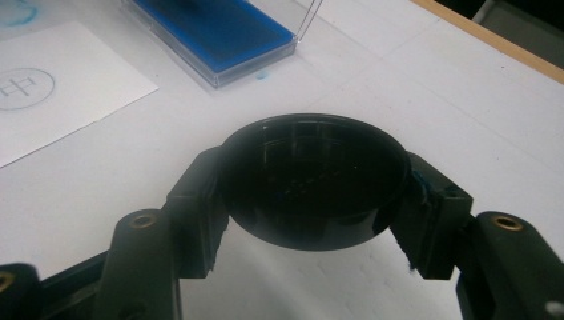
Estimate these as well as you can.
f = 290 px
Operator: Tell me how far into the scene the round black cap at 313,180 sits, measured from the camera. In meters, please.
Robot: around 0.105 meters
Operator: Report the depth value at the spot at 29,42. In meters, please.
Robot: around 0.209 meters
Operator: From the camera, how far is the spot at 306,168? In meters, please.
Robot: around 0.113 meters
Operator: How far from the camera would you say the spot at 212,298 is? In meters, please.
Robot: around 0.135 meters
Operator: Please tell me the depth of the spot at 123,95 as seen from the camera. In meters, please.
Robot: around 0.196 meters
Operator: Could you work out the distance between the spot at 306,168 and the round black cap at 313,180? In meters, please.
Robot: around 0.009 meters
